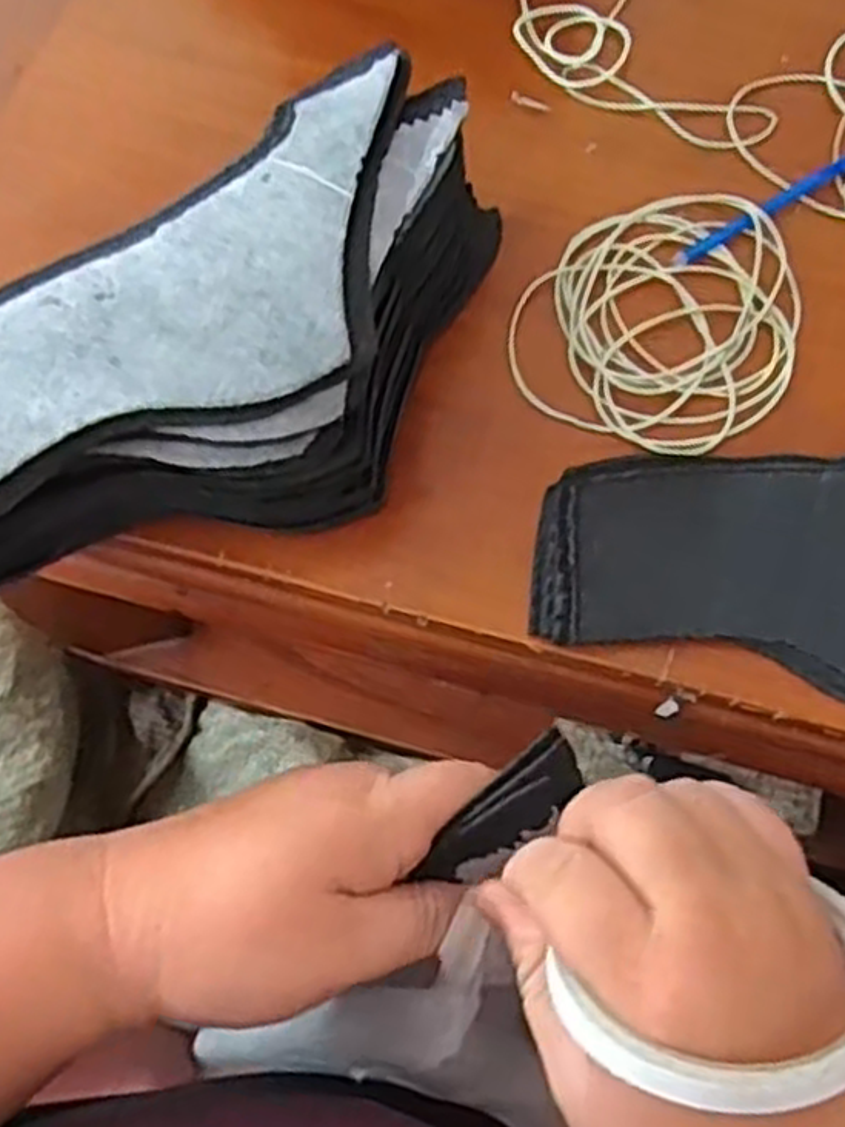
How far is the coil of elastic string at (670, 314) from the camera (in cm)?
41.9
